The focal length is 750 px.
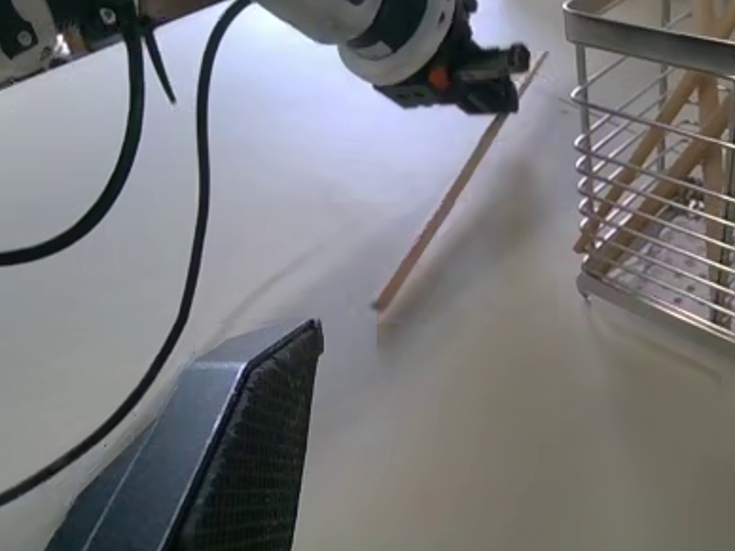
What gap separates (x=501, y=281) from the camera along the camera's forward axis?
362mm

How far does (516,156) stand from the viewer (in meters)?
0.437

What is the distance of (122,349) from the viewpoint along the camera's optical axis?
1.267 ft

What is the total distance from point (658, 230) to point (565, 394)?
3.23 inches

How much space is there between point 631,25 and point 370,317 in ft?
0.620

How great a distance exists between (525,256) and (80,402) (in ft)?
0.743

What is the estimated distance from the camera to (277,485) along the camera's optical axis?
0.080 meters

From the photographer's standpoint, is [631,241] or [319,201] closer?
[631,241]

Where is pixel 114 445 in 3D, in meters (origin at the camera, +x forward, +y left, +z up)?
(0.336, 0.111, -0.075)

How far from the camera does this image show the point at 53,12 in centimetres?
25.0

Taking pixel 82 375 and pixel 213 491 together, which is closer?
pixel 213 491

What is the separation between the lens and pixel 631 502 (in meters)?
0.256

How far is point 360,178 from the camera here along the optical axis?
45.6 cm

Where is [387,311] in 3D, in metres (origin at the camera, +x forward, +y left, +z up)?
(0.362, -0.010, -0.017)

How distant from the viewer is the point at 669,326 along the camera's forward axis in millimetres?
305

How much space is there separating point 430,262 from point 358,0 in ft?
0.436

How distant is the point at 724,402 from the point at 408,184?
222mm

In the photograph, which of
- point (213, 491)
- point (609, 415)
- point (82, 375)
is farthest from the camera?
point (82, 375)

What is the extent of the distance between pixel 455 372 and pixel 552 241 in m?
0.096

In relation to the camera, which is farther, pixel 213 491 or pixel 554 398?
pixel 554 398

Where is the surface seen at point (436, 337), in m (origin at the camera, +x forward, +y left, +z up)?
(0.342, -0.032, -0.029)

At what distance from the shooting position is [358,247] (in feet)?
1.330

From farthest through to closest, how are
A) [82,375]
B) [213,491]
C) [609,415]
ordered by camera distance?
[82,375], [609,415], [213,491]
